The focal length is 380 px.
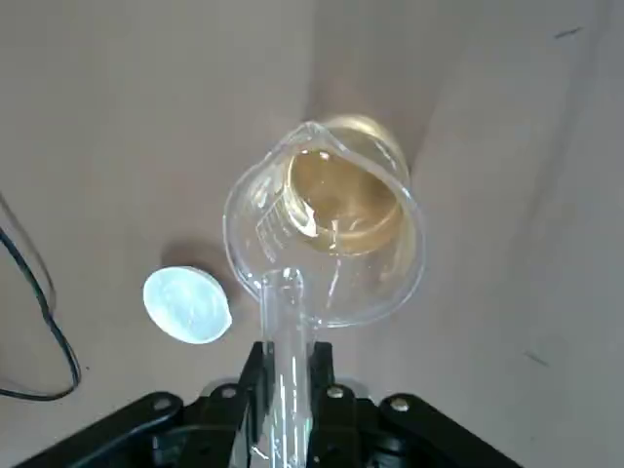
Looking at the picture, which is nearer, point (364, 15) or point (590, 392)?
point (364, 15)

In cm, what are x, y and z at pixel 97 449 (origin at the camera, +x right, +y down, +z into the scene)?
(-4.9, 4.8, 8.5)

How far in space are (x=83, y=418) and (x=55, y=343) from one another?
0.367 feet

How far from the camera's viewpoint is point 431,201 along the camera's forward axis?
0.743ft

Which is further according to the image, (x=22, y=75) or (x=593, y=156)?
(x=22, y=75)

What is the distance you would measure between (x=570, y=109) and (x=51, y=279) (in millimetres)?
393

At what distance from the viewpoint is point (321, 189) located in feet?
0.714

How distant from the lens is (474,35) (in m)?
0.184

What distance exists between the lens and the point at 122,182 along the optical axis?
0.861ft

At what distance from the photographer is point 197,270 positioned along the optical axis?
26.1 centimetres

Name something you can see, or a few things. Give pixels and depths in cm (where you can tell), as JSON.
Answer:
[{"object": "shallow white dish", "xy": [187, 304], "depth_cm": 27.6}, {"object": "slim glass test tube", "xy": [288, 322]}]

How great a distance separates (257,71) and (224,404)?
0.176 m

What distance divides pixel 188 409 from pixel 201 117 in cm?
17.6

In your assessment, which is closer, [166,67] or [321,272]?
[321,272]

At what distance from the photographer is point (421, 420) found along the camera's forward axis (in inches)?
3.76

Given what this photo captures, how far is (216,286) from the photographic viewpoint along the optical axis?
26.3 cm

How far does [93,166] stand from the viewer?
0.261 meters

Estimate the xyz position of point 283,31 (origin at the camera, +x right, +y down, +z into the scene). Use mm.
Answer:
(-16, -110, 199)
